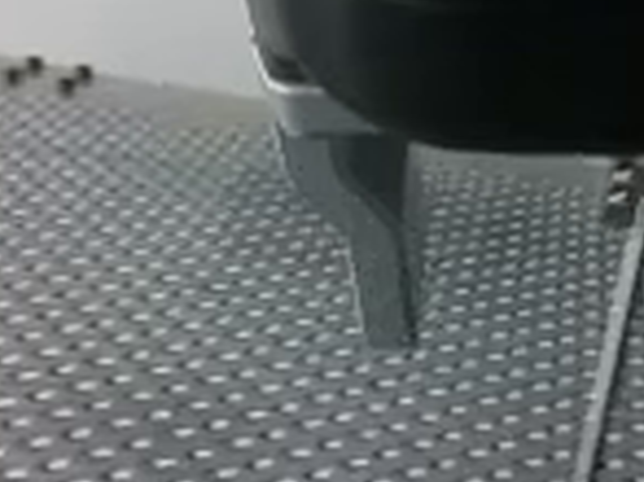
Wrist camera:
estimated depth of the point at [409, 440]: 473 mm
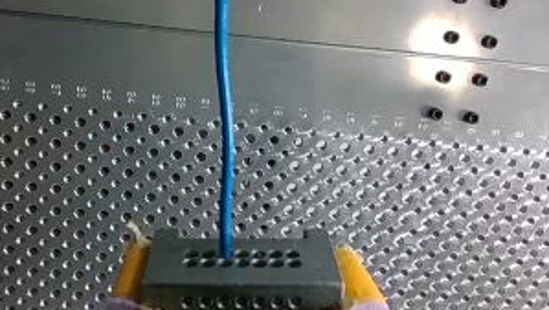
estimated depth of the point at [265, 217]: 477 mm
